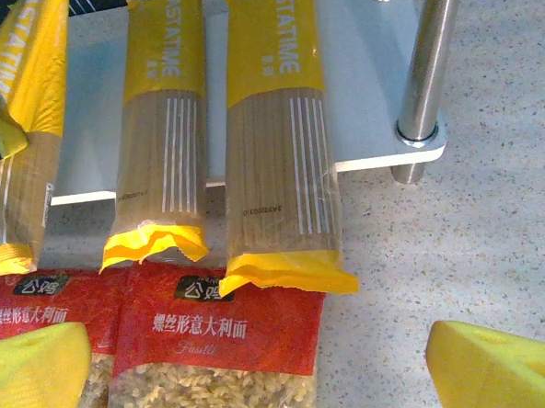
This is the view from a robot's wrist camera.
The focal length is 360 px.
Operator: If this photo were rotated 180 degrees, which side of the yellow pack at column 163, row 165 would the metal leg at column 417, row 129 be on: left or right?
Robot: left
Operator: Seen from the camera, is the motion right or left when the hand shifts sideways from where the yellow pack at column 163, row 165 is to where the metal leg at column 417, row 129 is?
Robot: right
